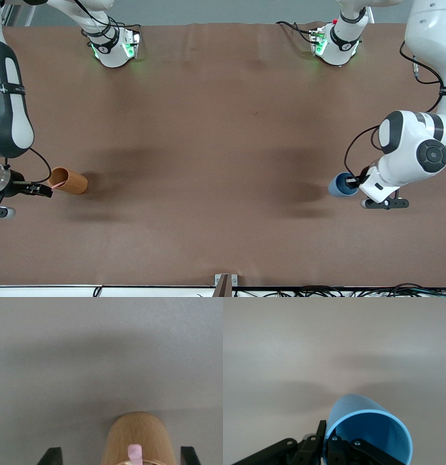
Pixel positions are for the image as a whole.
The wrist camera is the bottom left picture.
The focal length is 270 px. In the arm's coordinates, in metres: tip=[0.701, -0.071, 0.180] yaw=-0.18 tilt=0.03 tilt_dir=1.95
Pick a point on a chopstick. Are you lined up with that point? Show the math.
Chopstick: pixel (135, 455)
Where the gripper would land: (131, 392)
Gap right in the picture ≈ 0.007 m
Gap up in the picture ≈ -0.031 m
Picture right, in the arm's axes = (cos(yaw), sin(yaw)) = (cos(-0.18), sin(-0.18)) = (0.984, -0.179)
Picture up, in the arm's axes = (-sin(yaw), cos(yaw)) = (0.179, 0.984)
Move = gap right × picture right + gap up × picture up = 0.007 × (0.984, -0.179) + (-0.031) × (0.179, 0.984) = (0.001, -0.032) m
Target = tip + move = (0.701, -0.071) + (0.001, -0.032) = (0.702, -0.103) m
Distance to move = √(0.001² + (-0.032)²) = 0.032 m
Lined up (within 0.02 m)? 0.032 ≥ 0.02, so no
